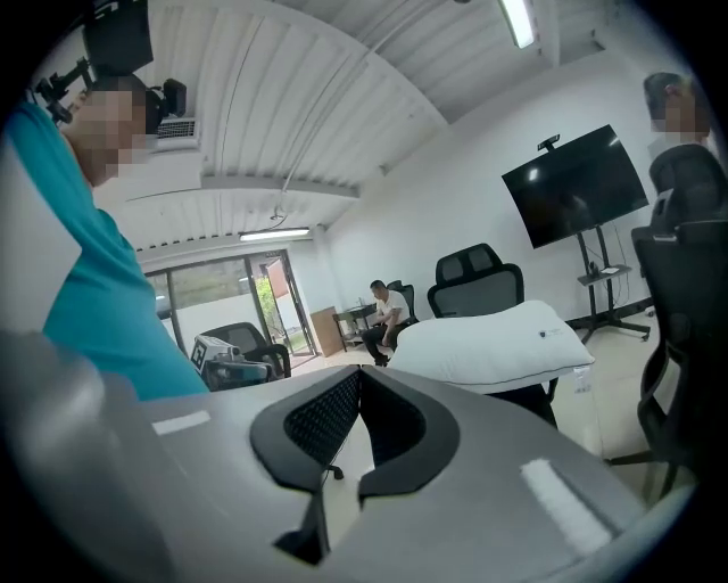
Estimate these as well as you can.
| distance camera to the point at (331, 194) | 256.5 cm |
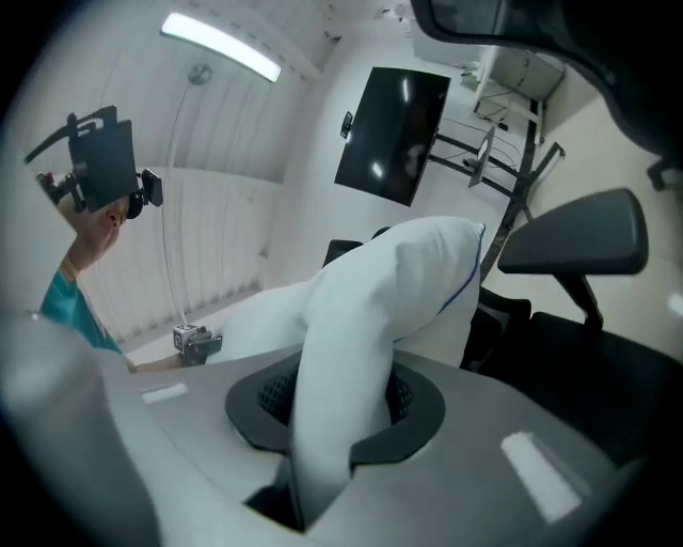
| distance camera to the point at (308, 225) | 207.1 cm |
